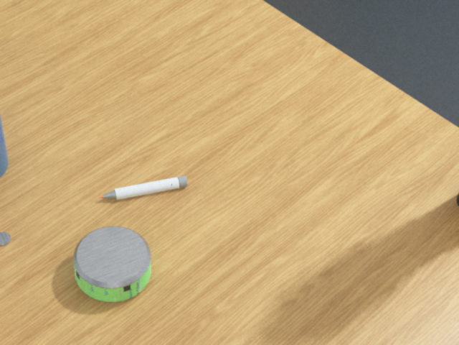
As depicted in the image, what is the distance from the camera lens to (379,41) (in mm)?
2536

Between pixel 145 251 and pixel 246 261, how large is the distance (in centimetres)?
12.0

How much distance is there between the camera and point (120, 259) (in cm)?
102.5

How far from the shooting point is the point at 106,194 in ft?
3.67

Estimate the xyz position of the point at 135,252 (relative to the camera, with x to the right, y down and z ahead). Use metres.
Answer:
(-0.103, 0.088, 1.033)

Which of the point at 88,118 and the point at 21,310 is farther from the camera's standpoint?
the point at 88,118

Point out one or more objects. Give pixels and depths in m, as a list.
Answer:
- marker (146, 188): 1.127 m

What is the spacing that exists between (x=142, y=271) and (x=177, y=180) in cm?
15.6

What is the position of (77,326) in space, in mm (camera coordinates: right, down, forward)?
(-163, 165, 1006)

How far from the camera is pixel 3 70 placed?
1267mm

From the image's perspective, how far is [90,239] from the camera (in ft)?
3.42

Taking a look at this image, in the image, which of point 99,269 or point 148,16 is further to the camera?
point 148,16

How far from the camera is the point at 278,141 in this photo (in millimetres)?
1208

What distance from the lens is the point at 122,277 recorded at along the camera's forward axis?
1.01 m

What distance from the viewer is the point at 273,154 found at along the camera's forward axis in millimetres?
1192

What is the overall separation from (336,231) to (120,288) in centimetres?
27.2

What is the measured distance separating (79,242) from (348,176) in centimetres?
35.0

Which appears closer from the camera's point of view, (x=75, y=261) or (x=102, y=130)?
(x=75, y=261)
